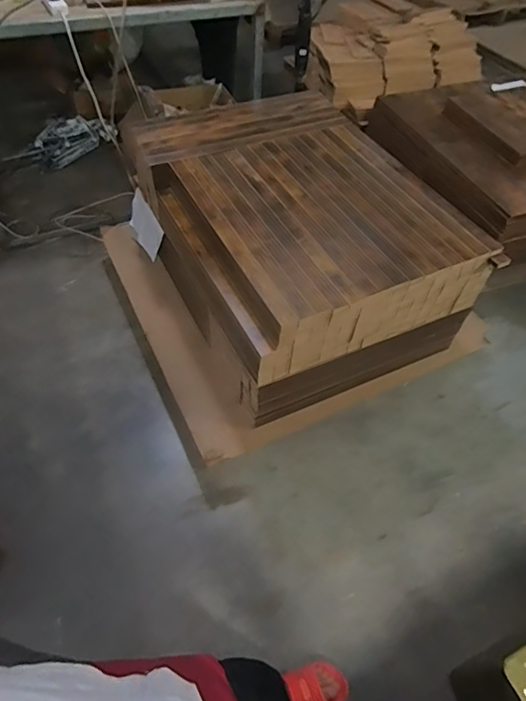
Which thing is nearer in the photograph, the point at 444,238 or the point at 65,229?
the point at 444,238

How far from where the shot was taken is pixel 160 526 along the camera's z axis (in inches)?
54.22

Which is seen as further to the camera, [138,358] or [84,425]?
[138,358]

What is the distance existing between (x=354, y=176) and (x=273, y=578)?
4.075ft

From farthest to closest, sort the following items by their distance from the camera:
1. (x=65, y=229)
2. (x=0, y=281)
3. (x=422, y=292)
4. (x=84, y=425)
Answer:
1. (x=65, y=229)
2. (x=0, y=281)
3. (x=84, y=425)
4. (x=422, y=292)

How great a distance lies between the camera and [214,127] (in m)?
1.67

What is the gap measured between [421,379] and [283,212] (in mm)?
812

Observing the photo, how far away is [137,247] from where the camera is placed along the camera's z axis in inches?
76.41

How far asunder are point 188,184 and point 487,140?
130.5 cm

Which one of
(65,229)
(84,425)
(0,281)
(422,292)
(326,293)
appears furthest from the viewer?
(65,229)

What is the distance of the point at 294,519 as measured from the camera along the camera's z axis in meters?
1.39

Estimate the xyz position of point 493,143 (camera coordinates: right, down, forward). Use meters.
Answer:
(0.938, -0.841, 1.906)

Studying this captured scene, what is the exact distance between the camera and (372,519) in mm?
1404

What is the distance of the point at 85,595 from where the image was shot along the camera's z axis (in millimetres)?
1237

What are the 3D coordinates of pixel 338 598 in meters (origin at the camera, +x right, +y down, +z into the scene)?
(0.205, 0.670, 1.268)

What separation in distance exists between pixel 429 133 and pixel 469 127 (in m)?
0.18

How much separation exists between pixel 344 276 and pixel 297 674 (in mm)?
962

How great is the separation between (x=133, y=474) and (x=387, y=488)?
797 millimetres

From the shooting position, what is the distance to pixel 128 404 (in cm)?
164.2

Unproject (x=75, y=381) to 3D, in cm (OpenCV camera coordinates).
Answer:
(-67.9, 11.2, 169.7)

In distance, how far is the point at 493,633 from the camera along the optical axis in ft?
3.94

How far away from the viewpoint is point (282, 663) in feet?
3.83

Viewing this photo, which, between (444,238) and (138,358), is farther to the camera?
(138,358)
